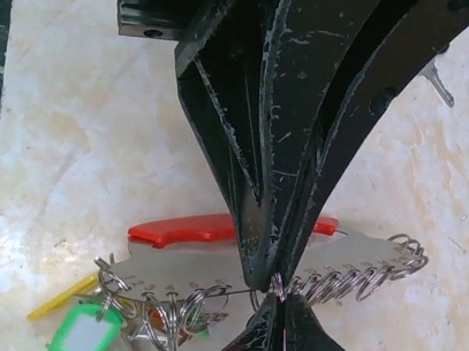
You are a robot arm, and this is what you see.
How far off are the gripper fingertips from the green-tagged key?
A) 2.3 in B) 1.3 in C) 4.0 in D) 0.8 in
C
